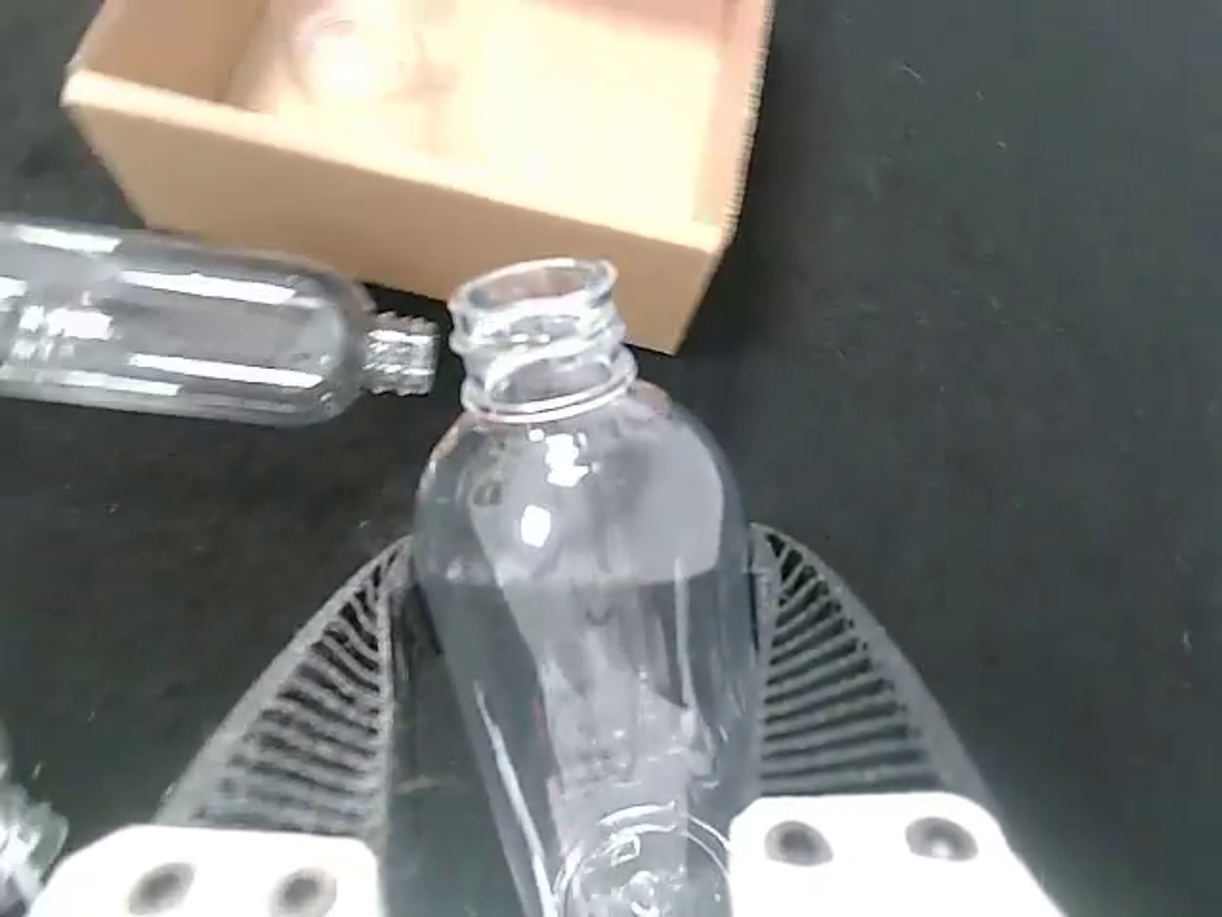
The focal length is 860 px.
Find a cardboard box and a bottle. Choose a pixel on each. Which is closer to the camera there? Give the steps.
Cardboard box: at (592, 132), depth ≈ 27.9 cm
Bottle: at (121, 319), depth ≈ 20.7 cm
Compare the depths: 20.7 < 27.9
Closer: bottle
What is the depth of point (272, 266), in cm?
21.4
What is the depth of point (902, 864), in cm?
7.5
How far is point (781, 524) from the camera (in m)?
0.23
